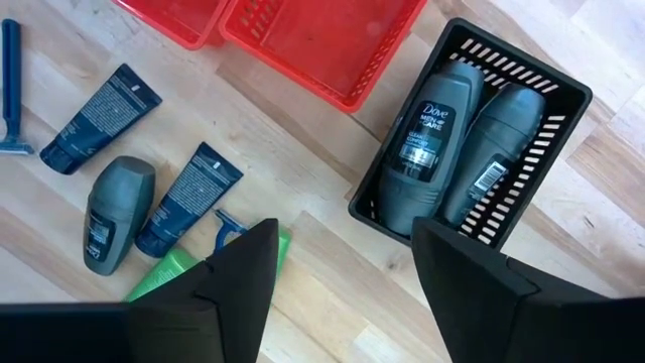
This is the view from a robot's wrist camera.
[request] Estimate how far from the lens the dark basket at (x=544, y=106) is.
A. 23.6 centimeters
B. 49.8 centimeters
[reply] A
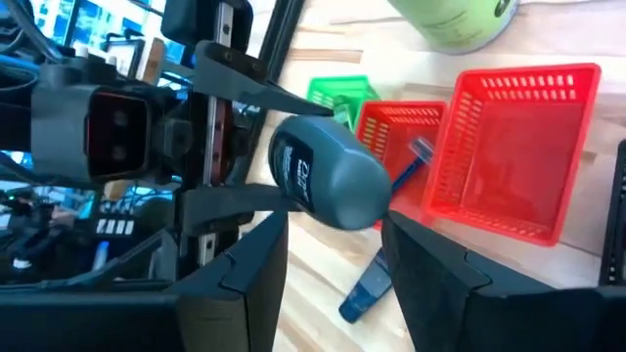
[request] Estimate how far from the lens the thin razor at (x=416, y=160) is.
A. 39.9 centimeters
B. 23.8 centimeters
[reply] A
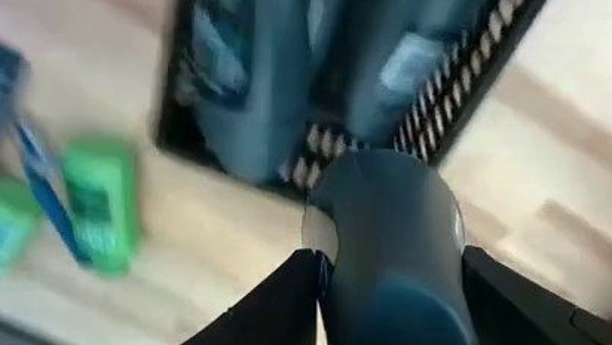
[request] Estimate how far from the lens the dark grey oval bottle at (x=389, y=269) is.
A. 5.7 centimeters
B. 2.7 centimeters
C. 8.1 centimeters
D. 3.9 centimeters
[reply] C
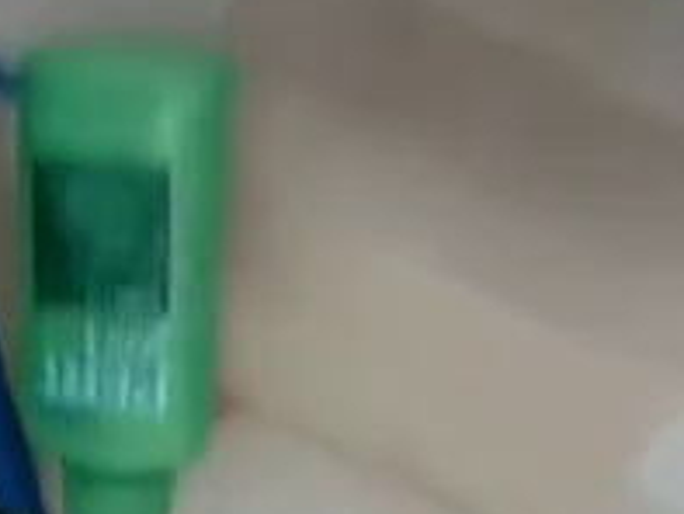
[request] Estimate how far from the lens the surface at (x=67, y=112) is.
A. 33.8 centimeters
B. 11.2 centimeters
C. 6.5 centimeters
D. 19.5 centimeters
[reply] D
